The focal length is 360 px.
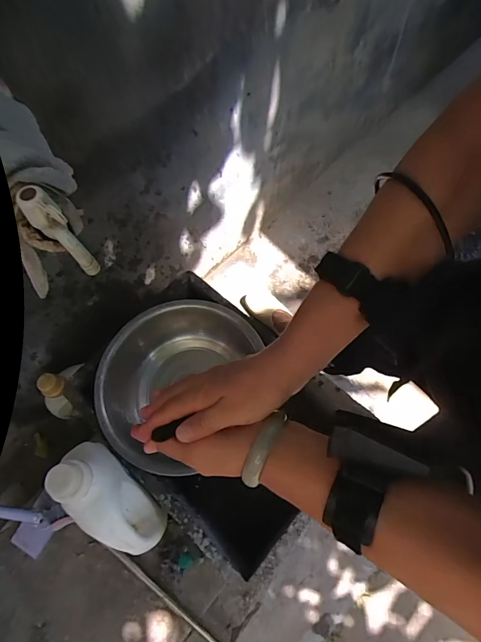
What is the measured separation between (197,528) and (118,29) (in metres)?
0.903

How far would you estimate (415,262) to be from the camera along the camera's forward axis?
293 millimetres

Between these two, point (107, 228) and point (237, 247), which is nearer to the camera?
point (107, 228)

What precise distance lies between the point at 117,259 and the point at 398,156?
1.486 m

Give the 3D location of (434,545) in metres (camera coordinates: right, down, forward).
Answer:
(0.131, 0.151, 0.246)

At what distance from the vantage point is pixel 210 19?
69.0 cm

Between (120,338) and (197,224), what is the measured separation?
1.439 ft

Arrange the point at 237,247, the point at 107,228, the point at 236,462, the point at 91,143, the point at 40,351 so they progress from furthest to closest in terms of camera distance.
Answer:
the point at 237,247 → the point at 40,351 → the point at 107,228 → the point at 91,143 → the point at 236,462

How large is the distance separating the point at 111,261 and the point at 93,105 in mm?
378

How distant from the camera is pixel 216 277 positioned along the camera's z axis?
140.0 centimetres

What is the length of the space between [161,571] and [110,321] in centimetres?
65.9

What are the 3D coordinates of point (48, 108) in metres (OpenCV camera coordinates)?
(-0.304, -0.337, 0.576)

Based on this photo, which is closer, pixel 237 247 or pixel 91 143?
pixel 91 143

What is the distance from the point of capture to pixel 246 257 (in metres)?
1.454

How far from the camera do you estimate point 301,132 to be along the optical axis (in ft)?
4.204

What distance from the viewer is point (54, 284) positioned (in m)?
0.848

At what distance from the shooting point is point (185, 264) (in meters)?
1.214

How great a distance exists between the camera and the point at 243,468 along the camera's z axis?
0.323 meters

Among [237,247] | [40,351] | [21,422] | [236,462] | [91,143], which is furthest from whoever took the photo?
[237,247]

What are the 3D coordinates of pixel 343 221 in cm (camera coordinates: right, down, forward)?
(44.5, -42.9, 156.9)

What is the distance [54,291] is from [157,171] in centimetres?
37.0

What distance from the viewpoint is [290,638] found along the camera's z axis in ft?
3.527
